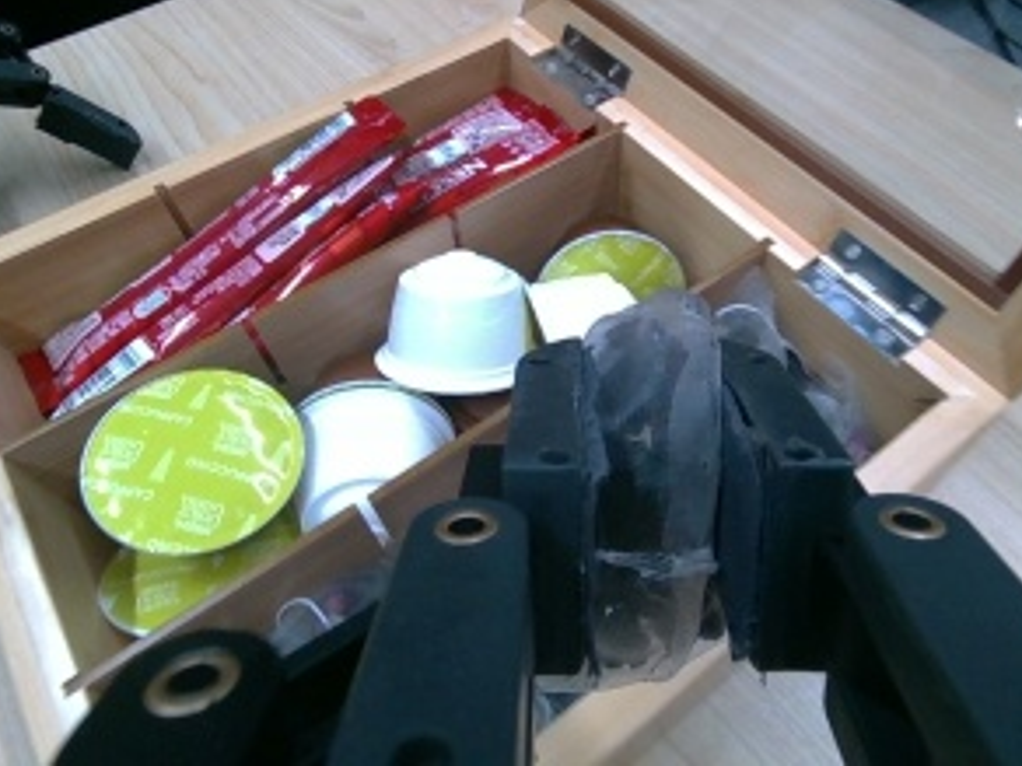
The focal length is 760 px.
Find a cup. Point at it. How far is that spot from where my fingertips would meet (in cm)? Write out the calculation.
Where the fingertips would meet: at (636, 390), depth ≈ 11.2 cm
Cup: at (456, 344), depth ≈ 22.1 cm
Ahead = object depth - fingertip depth = 22.1 - 11.2 = 10.9 cm
Right of the fingertips ≈ -4.3 cm
Down from the fingertips ≈ -0.7 cm
Straight-line distance = √(ahead² + right² + down²) = √(10.9² + (-4.3)² + (-0.7)²) = 11.7 cm
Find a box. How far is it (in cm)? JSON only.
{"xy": [694, 166], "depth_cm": 25.0}
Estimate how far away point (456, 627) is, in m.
0.06
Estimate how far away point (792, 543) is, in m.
0.07
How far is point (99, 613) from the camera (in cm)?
19.0
